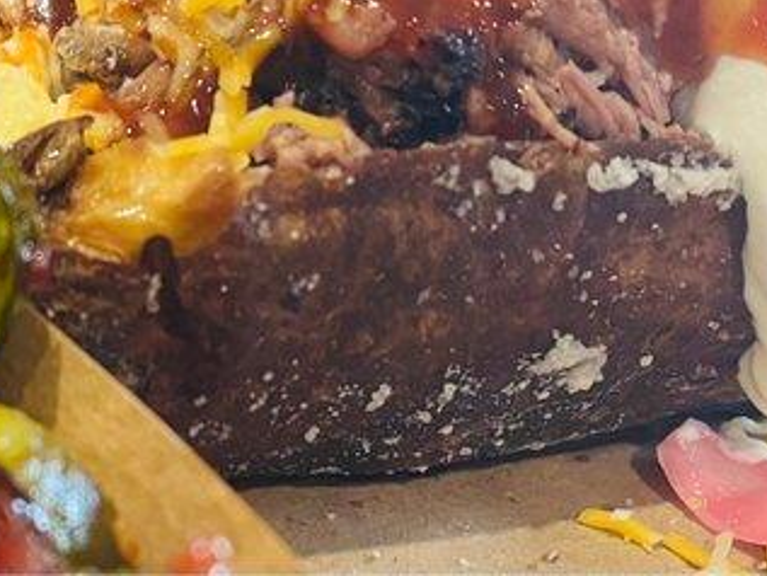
Seen from the camera, the crispy potato skin located at 414,301 lies at a depth of 0.308m.
